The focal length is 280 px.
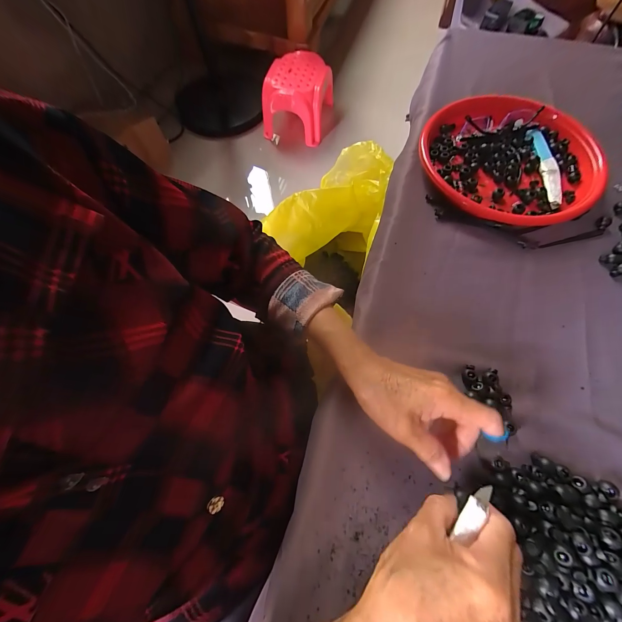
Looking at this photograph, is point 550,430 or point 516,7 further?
point 516,7

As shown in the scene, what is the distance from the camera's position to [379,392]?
0.25 m

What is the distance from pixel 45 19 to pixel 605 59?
4.600 feet

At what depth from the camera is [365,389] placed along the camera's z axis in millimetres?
251

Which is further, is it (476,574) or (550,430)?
(550,430)

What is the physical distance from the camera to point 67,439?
0.490ft

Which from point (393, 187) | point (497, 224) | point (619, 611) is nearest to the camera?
point (619, 611)

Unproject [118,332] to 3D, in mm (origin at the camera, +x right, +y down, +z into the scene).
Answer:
(-116, 13, 167)

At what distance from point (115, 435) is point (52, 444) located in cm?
2.8

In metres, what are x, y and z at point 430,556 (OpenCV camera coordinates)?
(0.084, 0.171, 0.193)

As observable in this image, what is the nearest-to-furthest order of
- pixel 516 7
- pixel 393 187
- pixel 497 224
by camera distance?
1. pixel 497 224
2. pixel 393 187
3. pixel 516 7

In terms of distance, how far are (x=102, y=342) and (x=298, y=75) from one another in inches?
53.23

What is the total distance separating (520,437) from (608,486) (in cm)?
8.0

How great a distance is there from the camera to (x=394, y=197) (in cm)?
44.1

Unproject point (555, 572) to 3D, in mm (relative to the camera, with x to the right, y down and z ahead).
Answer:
(205, 220, 233)

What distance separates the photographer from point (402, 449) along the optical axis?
0.29 metres

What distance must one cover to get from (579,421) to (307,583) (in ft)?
1.06

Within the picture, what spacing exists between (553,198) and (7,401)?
59.6cm

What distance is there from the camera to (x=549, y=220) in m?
0.37

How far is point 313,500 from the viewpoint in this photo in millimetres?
281

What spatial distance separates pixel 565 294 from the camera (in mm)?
360

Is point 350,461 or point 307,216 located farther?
point 307,216

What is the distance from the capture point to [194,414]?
0.20 meters
